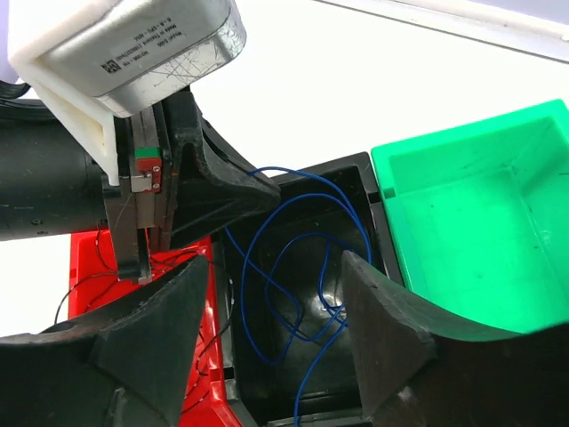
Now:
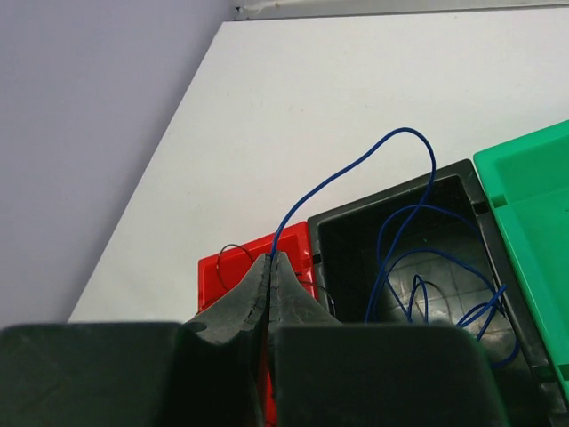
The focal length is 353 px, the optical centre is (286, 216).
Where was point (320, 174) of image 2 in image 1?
hidden
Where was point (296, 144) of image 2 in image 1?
hidden
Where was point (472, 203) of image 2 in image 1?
[367, 192]
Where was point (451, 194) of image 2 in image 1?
[347, 183]
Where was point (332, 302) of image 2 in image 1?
[230, 281]
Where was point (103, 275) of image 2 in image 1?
out of view
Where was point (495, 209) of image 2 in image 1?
[386, 200]
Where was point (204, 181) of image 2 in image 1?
hidden
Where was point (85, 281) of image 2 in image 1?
out of view
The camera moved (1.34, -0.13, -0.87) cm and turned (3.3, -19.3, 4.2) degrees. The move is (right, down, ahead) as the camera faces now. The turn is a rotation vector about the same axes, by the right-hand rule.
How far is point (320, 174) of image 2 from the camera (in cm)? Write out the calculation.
In image 1: hidden, so can't triangulate
Estimated depth ≈ 37.9 cm
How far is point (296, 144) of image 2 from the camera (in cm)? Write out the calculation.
In image 1: hidden, so can't triangulate
Estimated depth ≈ 41.4 cm
